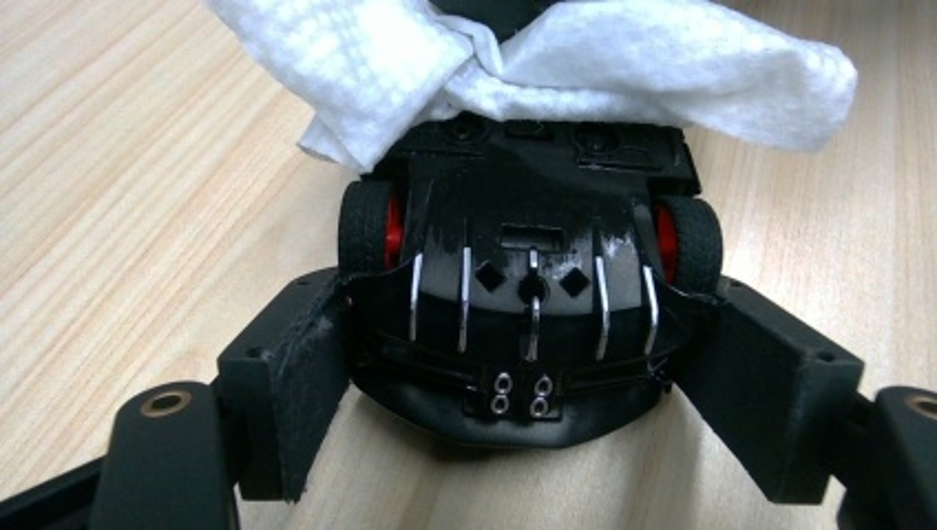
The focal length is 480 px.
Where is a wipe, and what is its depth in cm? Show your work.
Location: (675, 62)
Edge pixels: (286, 86), (854, 86)
Size in the image = 854 - 286 = 568 px
Physical size ≈ 9.8 cm
Distance from the camera = focal length * physical size / size in the image = 480 * 9.8 / 568 = 8.3 cm
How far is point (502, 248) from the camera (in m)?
0.073
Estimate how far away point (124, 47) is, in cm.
17.9
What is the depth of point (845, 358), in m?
0.061
